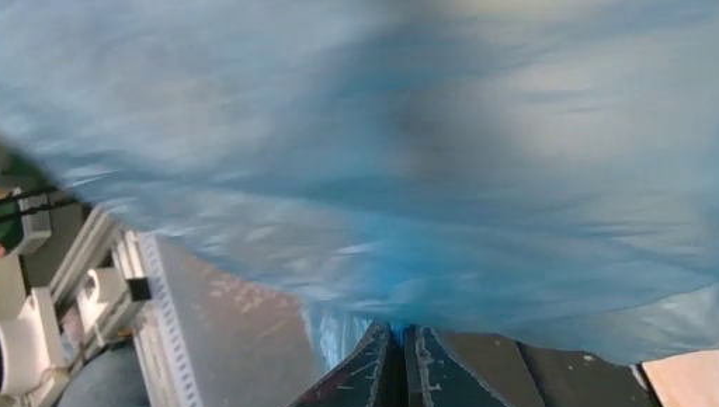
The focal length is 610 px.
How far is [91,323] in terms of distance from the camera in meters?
0.816

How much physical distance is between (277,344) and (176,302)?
0.195m

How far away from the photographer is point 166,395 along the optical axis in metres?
0.712

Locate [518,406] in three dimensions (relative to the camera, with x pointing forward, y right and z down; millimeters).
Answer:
(355, 97, 123)

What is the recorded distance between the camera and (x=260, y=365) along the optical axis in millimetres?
571

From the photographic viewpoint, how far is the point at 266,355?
56.4 cm

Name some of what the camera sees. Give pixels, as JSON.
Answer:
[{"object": "blurred film", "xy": [458, 98]}]

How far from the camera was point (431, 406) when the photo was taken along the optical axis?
3.25 inches

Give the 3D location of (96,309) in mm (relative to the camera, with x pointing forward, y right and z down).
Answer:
(800, -331, 135)

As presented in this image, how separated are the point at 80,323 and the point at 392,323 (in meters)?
0.843

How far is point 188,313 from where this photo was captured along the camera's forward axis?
677 millimetres

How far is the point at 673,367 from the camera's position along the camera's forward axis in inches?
11.61

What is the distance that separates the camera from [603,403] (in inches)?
12.62
